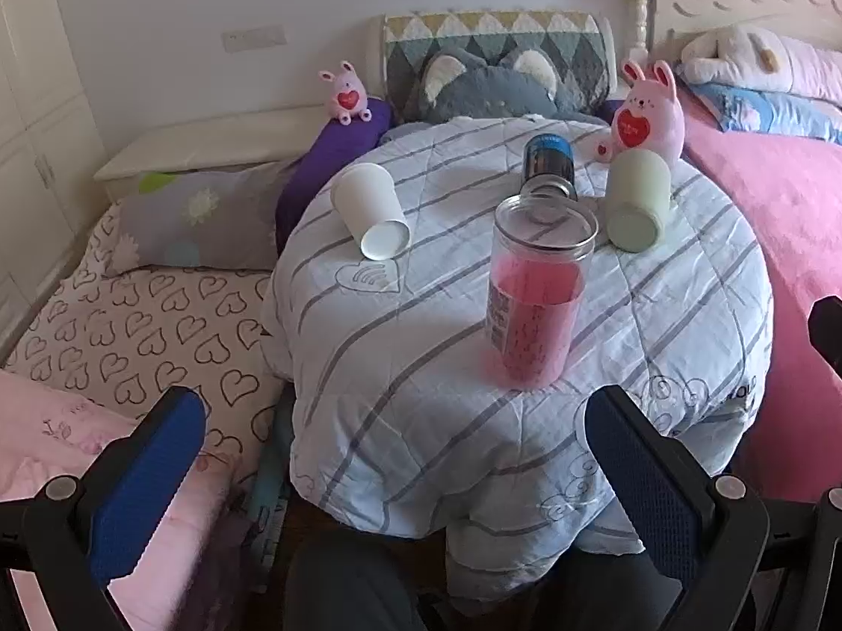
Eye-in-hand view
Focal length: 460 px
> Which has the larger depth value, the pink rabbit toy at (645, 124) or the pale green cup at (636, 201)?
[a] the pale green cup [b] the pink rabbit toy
b
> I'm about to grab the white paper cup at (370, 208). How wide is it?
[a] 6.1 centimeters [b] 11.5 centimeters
a
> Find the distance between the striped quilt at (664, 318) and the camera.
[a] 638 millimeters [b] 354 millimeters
b
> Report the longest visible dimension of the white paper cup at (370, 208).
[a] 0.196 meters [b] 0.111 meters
b
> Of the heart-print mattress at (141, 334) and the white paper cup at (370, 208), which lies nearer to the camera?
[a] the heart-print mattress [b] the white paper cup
b
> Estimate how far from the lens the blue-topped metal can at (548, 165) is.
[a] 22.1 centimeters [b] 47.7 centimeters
b
